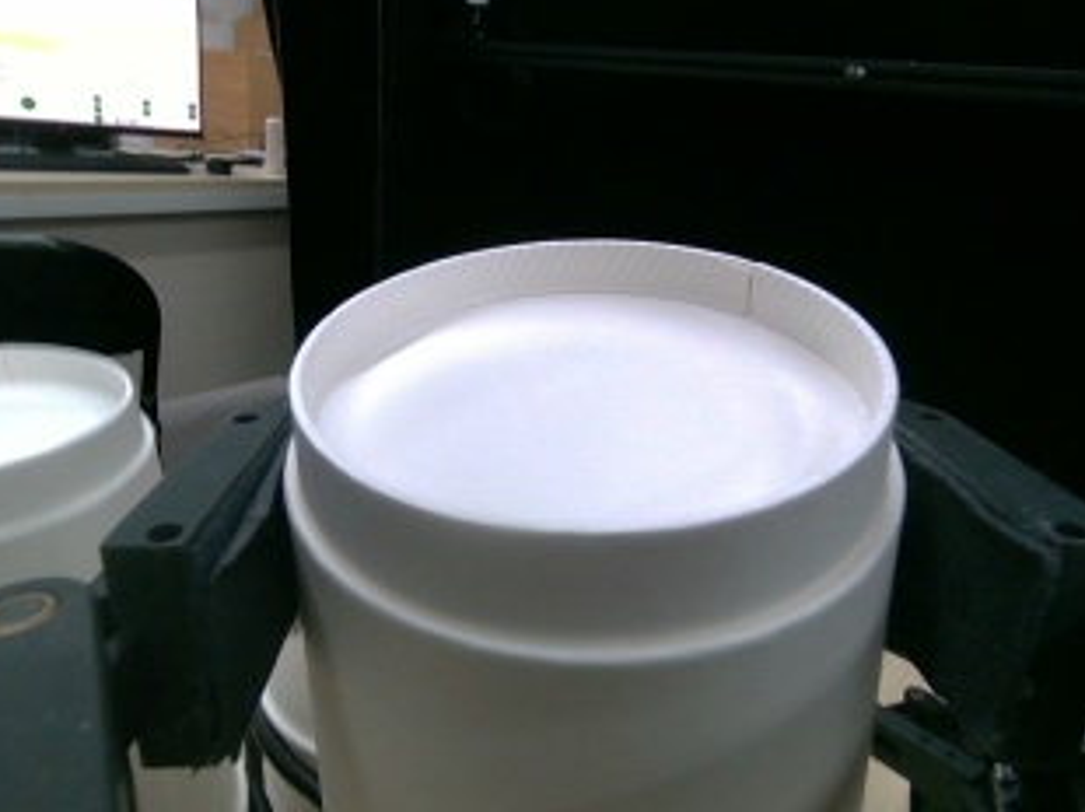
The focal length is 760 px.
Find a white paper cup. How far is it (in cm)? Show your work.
Position in the image: (593, 467)
Edge pixels: (295, 526), (897, 526)
Span in the image = 897 - 295 = 602 px
Physical span ≈ 6.0 cm
Distance = focal length × physical span / span in the image = 760 × 6.0 / 602 = 7.6 cm
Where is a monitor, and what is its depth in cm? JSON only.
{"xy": [36, 57], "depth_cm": 158.9}
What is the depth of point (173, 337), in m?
1.703
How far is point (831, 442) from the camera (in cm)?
7.9
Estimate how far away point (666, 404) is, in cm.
8.7
